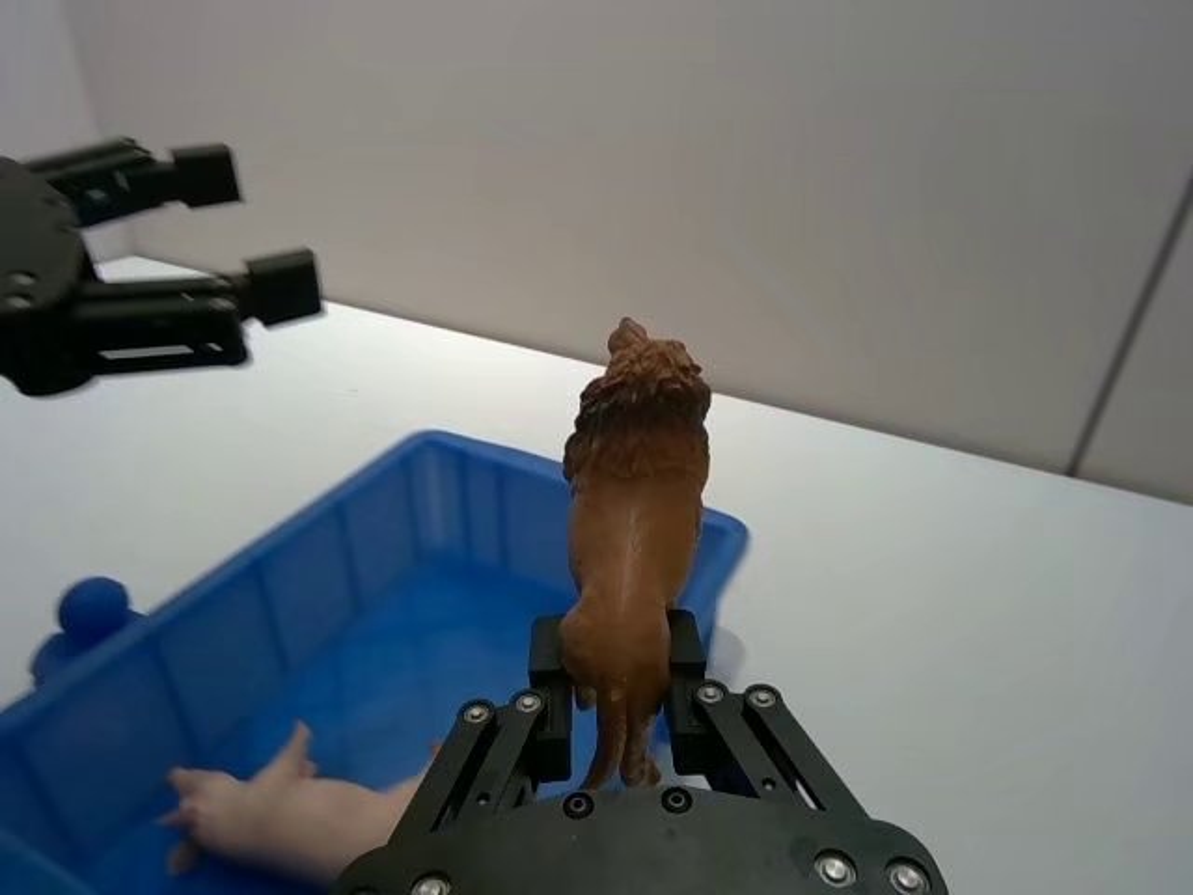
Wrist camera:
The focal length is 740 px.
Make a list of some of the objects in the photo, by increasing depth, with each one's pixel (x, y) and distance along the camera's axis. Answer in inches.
1. blue round object: [90, 610], 12.1 in
2. blue round object: [58, 651], 12.1 in
3. blue plastic bin: [411, 592], 14.7 in

